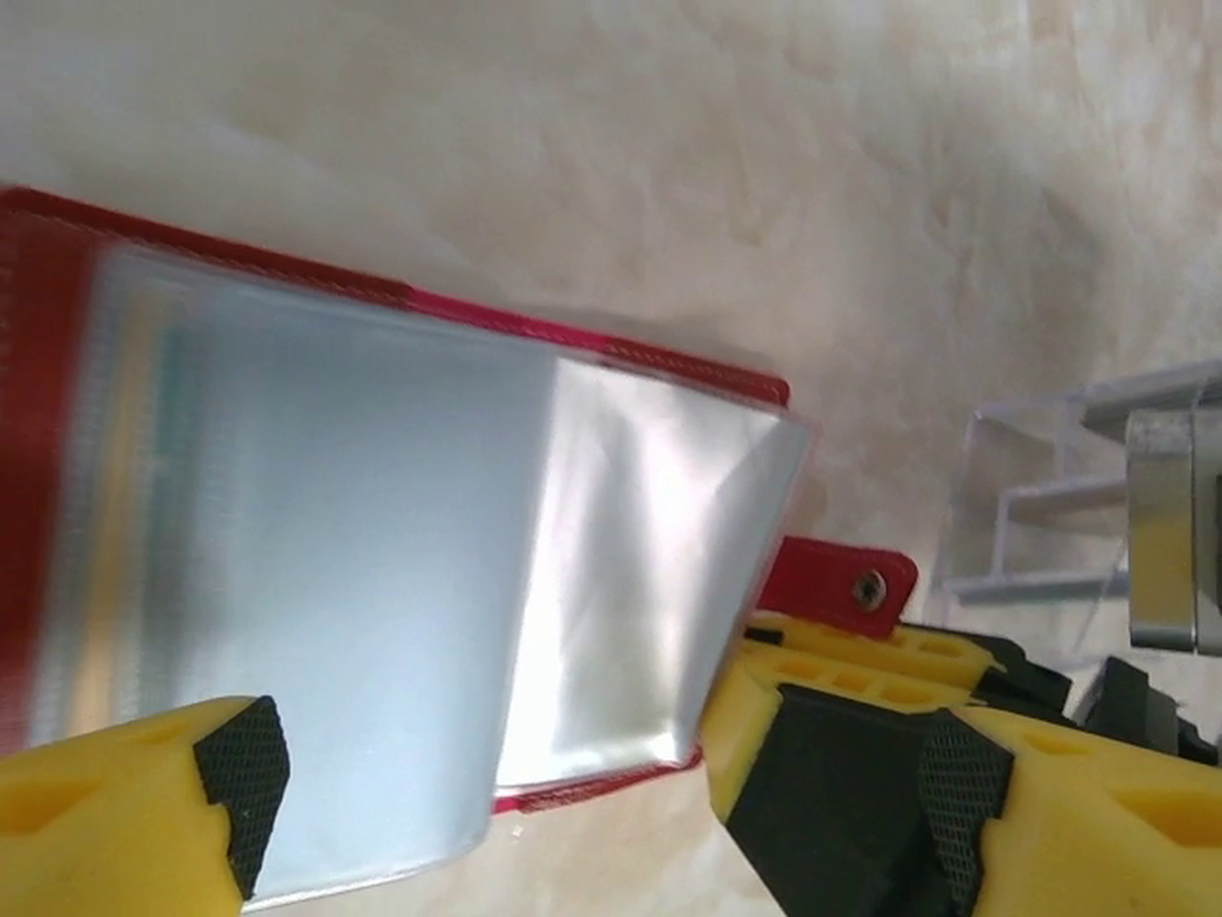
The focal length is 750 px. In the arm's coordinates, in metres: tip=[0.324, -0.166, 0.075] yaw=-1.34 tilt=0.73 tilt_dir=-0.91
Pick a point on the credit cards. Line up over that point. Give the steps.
Credit cards: pixel (125, 402)
Where the gripper would land: (427, 621)
Offset right in the picture: about -0.041 m
Offset up in the picture: about 0.039 m
Picture right, in the arm's axes = (cos(yaw), sin(yaw)) = (cos(-1.34), sin(-1.34)) = (0.229, -0.973)
Picture up, in the arm's axes = (-sin(yaw), cos(yaw)) = (0.973, 0.229)
Move = offset right * picture right + offset up * picture up = -0.041 * (0.229, -0.973) + 0.039 * (0.973, 0.229) = (0.029, 0.049) m
New position = tip + move = (0.324, -0.166) + (0.029, 0.049) = (0.353, -0.117) m
Distance to move = sqrt(0.029^2 + 0.049^2) = 0.057 m
Already lined up (within 0.02 m)? 0.057 >= 0.02, so no
